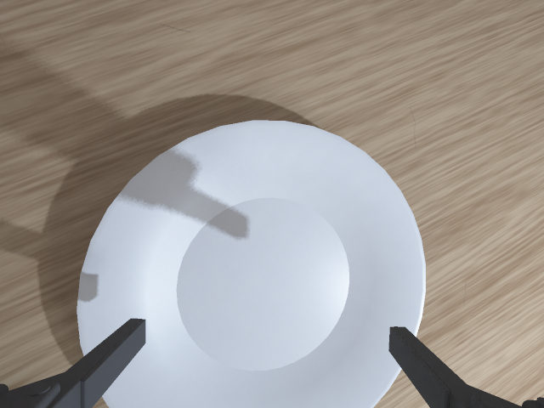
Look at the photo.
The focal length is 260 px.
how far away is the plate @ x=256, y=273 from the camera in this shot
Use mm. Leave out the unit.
165
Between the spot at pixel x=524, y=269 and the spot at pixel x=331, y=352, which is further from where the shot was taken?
spot at pixel x=524, y=269
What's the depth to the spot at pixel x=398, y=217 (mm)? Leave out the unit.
165
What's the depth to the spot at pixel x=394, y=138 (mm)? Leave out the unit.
186
